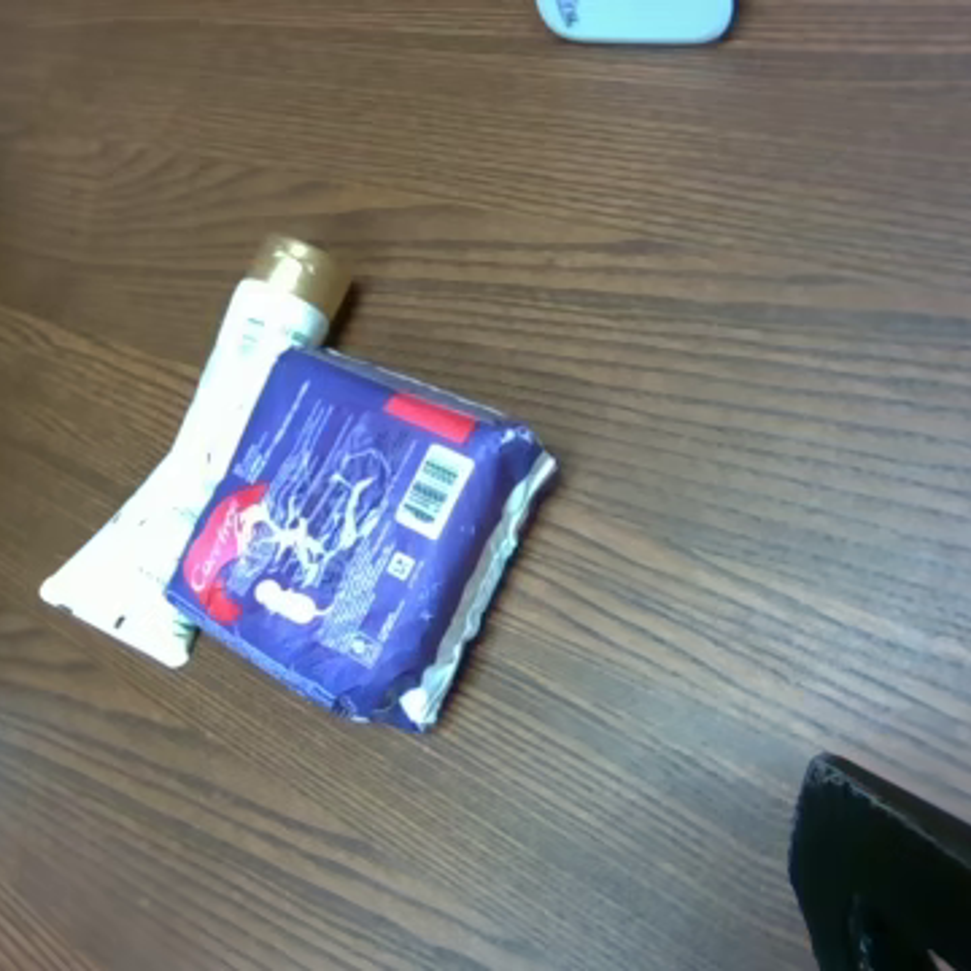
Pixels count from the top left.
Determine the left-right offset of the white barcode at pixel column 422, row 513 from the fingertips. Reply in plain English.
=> For the white barcode at pixel column 422, row 513: 2cm to the right.
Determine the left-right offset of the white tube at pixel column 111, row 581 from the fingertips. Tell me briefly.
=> For the white tube: 12cm to the left.
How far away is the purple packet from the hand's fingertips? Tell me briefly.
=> About 24cm from the purple packet.
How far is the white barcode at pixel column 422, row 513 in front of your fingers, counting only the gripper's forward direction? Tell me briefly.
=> Close to 22cm.
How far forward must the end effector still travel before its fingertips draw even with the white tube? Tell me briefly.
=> Looks like 28cm.
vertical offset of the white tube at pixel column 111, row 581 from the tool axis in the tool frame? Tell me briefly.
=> Move the gripper 14cm down.
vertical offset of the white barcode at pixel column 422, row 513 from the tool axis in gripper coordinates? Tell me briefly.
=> You'd move 8cm down.
